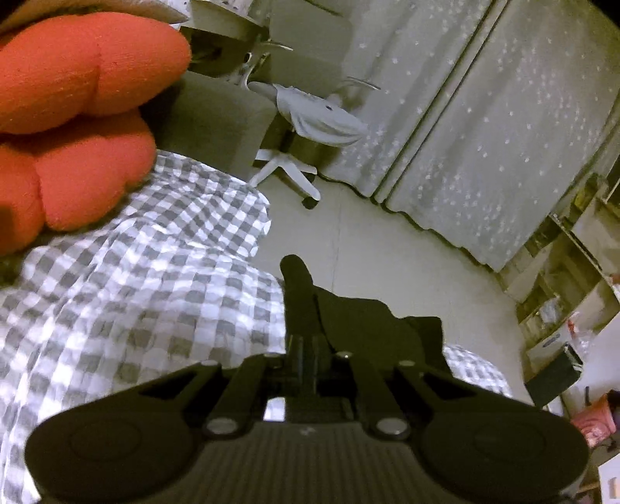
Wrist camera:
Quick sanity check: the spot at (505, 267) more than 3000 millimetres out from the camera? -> no
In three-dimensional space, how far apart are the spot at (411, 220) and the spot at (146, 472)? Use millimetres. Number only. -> 1990
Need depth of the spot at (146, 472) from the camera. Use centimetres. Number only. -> 4.0
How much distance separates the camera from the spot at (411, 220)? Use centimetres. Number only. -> 184.5
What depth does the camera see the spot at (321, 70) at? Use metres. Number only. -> 1.172
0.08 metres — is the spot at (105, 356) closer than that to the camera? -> no
